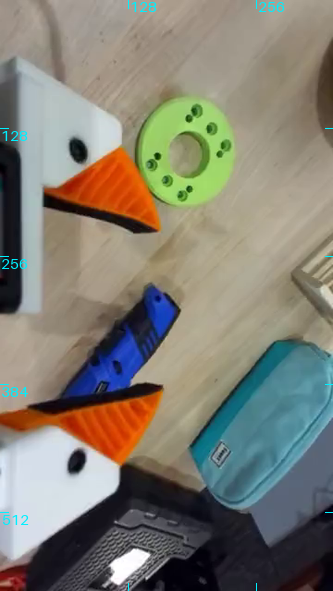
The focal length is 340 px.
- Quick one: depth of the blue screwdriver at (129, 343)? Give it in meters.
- 0.341 m
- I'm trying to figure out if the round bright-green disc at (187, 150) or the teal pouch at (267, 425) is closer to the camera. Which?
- The round bright-green disc
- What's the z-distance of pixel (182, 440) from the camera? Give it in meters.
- 0.467 m
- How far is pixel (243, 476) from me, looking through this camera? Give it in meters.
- 0.413 m
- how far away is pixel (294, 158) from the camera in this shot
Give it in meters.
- 0.338 m
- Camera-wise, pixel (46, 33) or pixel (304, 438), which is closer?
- Pixel (46, 33)
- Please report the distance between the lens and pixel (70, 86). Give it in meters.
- 0.269 m
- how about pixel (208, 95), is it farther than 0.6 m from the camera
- No
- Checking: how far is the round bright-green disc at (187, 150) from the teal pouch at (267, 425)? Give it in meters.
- 0.318 m
